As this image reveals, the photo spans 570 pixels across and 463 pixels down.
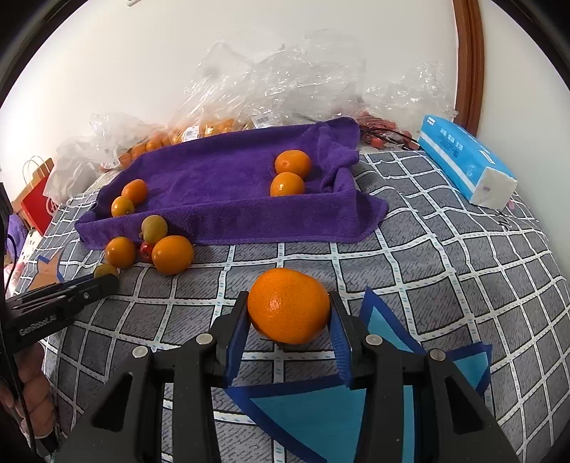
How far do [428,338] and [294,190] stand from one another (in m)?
0.160

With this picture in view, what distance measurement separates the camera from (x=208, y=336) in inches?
3.02

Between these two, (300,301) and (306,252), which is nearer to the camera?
(300,301)

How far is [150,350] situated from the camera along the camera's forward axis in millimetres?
64

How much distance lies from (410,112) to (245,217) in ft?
1.296

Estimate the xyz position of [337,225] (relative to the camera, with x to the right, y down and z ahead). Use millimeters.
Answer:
(38, -13, 170)

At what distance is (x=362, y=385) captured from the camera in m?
0.063

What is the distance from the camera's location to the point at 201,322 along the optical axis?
5.25 inches

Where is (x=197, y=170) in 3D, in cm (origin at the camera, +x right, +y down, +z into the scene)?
(-13.7, -10.8, 29.7)

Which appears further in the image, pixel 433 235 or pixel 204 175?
pixel 204 175

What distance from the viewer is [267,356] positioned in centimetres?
11.5

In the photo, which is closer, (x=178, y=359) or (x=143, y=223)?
(x=178, y=359)

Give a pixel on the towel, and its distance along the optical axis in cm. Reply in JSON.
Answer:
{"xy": [221, 178], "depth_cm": 26.5}

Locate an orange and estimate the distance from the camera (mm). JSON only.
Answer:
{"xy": [289, 306], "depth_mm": 94}

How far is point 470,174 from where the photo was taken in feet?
0.590

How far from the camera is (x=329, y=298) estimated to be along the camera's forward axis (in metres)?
0.108

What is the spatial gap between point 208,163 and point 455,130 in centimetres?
37.0

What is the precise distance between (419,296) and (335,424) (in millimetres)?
99

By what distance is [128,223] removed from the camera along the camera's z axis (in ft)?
0.570
